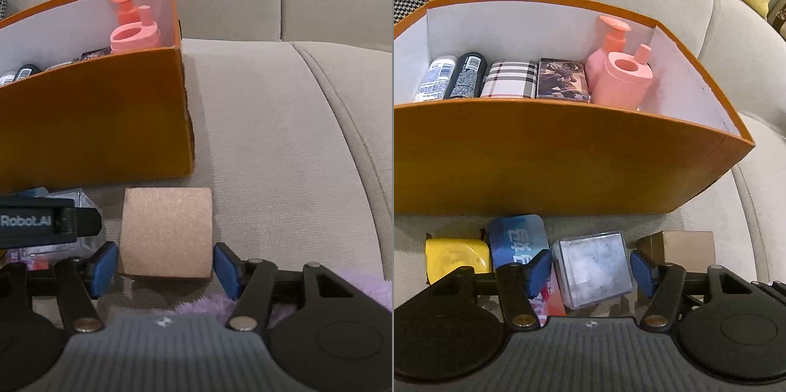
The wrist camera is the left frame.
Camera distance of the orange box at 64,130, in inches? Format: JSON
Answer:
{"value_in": 6.4}
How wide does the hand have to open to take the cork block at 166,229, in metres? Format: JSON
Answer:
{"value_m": 0.048}
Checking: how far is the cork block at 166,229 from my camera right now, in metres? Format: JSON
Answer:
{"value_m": 0.136}
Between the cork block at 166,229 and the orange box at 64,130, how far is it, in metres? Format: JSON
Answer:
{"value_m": 0.094}
